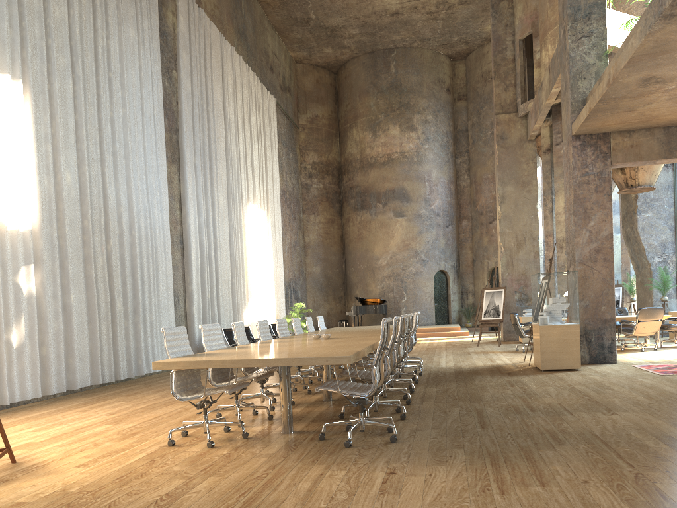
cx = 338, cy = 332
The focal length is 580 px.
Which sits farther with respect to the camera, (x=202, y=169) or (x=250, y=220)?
(x=250, y=220)

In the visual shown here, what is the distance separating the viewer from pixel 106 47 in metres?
10.2

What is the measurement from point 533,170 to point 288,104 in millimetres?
10837

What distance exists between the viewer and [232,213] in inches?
618

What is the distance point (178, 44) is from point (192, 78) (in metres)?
0.78

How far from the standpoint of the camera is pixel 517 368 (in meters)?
9.80

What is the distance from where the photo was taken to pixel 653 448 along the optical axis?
4.20 metres

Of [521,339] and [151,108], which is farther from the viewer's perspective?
[521,339]

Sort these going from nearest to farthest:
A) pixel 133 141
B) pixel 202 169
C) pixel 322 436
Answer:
pixel 322 436
pixel 133 141
pixel 202 169

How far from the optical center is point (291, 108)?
921 inches

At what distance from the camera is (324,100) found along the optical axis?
2499 cm

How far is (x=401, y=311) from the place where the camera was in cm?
2375

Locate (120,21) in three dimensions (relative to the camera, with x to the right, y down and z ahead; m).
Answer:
(-3.95, -5.63, 10.52)

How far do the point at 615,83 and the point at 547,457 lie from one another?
18.7ft

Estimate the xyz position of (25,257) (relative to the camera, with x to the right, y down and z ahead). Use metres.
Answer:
(-4.29, -1.03, 7.96)

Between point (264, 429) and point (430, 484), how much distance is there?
234 cm

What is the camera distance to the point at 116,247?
10.2m

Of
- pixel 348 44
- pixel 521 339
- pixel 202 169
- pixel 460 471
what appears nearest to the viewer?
pixel 460 471

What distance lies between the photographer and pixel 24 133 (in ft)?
26.1

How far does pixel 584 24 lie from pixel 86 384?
1001 cm

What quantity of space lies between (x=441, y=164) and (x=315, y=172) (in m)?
5.30

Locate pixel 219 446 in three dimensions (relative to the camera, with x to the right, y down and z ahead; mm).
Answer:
(-1006, 962, 4924)

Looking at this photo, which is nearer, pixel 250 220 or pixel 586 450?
pixel 586 450
